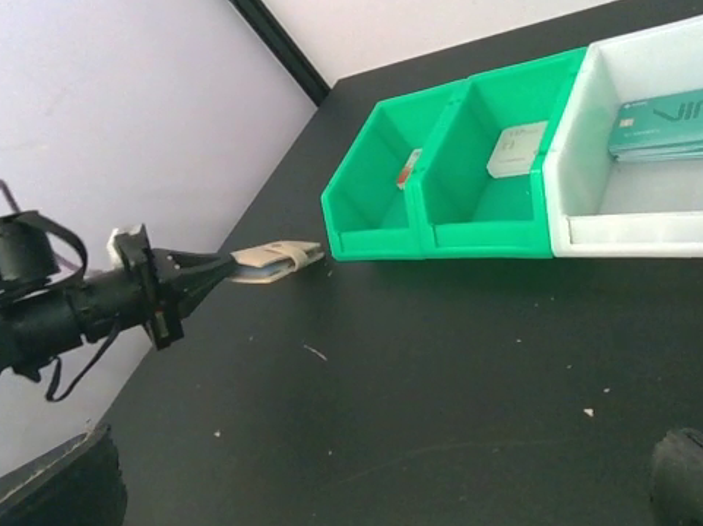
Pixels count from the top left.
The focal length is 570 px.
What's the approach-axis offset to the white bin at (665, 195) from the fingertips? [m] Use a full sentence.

Only counting the approach direction, the white bin at (665, 195) is forward of the fingertip plane by 0.340 m.

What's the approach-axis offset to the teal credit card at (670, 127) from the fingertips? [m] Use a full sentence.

Only counting the approach direction, the teal credit card at (670, 127) is forward of the fingertip plane by 0.380 m.

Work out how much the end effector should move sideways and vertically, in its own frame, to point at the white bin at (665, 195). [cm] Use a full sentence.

It's 21.4 cm right and 7.0 cm down in the gripper's frame.

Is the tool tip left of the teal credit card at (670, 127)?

Yes.

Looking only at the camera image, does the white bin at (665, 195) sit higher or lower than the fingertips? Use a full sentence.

The white bin at (665, 195) is higher in the camera image.

